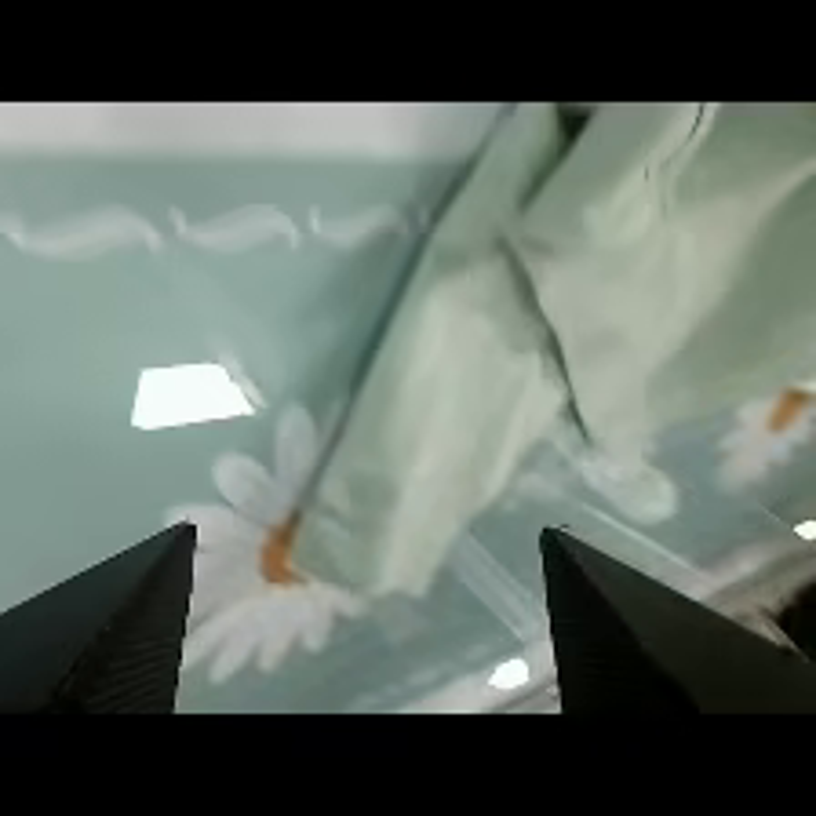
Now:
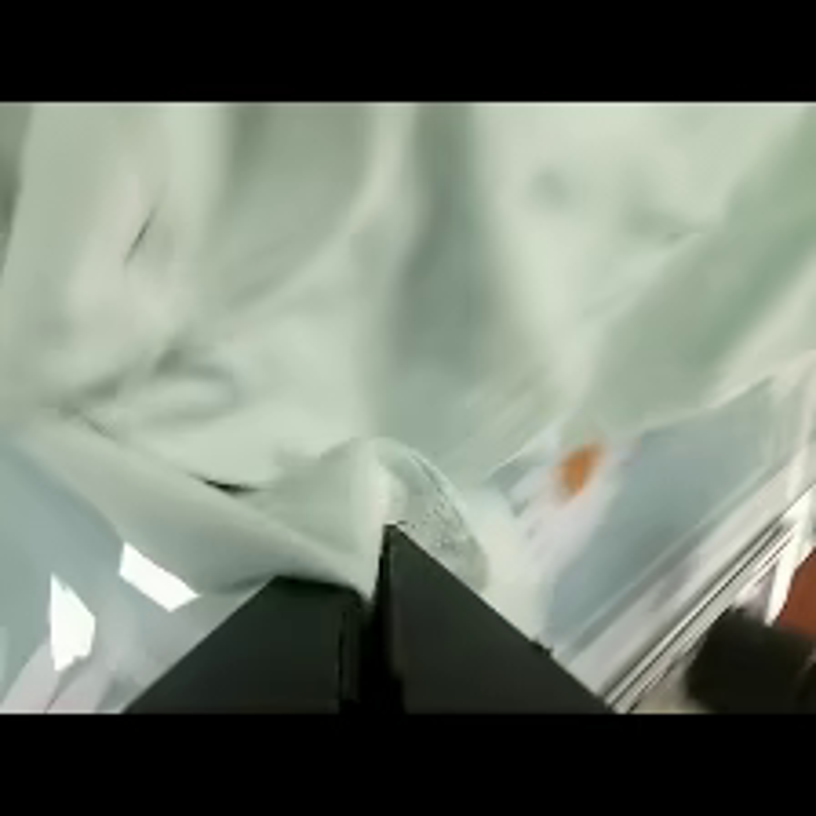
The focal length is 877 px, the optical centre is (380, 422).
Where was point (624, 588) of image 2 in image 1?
[770, 521]
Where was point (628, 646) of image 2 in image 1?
[748, 573]
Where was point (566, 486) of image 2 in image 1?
[775, 414]
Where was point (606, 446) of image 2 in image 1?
out of view
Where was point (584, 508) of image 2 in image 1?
[778, 439]
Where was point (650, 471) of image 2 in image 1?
out of view
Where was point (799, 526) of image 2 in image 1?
out of view
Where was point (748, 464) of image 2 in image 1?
out of view
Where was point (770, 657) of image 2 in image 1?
out of view
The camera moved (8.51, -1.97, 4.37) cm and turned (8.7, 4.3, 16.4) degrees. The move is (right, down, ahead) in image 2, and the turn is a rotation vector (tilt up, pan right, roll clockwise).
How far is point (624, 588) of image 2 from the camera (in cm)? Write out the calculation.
In image 1: (770, 521)
Lens distortion: small
With the camera's turn undone = (770, 521) rotated by (-8.7, -4.3, -16.4) degrees = (731, 547)
Disparity in x = 731 − 624 = 107 px
Pixels from centre = 731 − 380 = 351 px
Depth = (focal length × move right − pixels from centre × move ahead) / disparity = (877 × 8.51 − 351 × 4.37) / 107 = (7463.27 − 1533.87) / 107 = 5929.4 / 107 = 55.4 cm
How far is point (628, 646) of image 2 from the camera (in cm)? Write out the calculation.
In image 1: (748, 573)
Lens distortion: small
With the camera's turn undone = (748, 573) rotated by (-8.7, -4.3, -16.4) degrees = (729, 604)
Disparity in x = 729 − 628 = 101 px
Pixels from centre = 729 − 380 = 349 px
Depth = (focal length × move right − pixels from centre × move ahead) / disparity = (877 × 8.51 − 349 × 4.37) / 101 = (7463.27 − 1525.13) / 101 = 5938.14 / 101 = 58.8 cm
